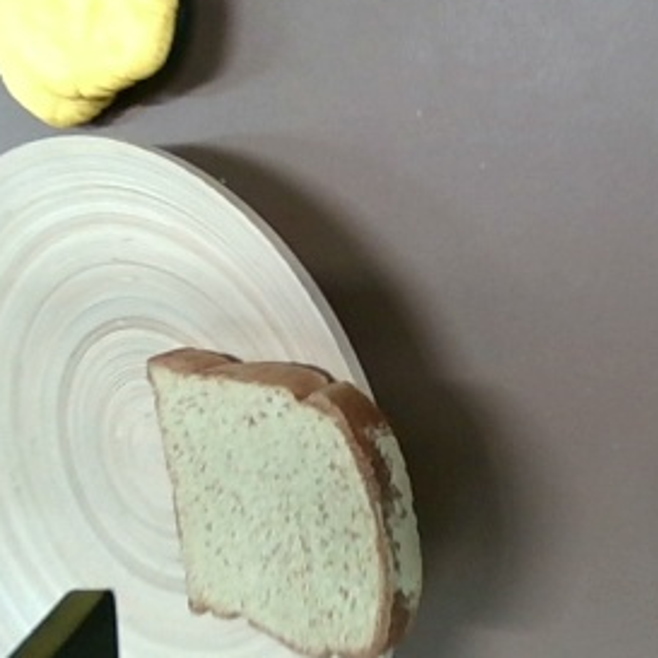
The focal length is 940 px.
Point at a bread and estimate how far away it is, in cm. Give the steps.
Position in the image: (292, 495)
Edges: (267, 363), (319, 657)
Size in pixels = √((319 - 267)² + (657 - 363)²) = 299 px
Physical size ≈ 11.3 cm
Distance from the camera = focal length × physical size / size in pixels = 940 × 11.3 / 299 = 35.5 cm
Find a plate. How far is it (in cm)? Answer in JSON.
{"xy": [87, 254], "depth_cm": 41.6}
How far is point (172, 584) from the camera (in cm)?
44.0
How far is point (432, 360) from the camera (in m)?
0.37
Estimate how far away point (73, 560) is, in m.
0.47
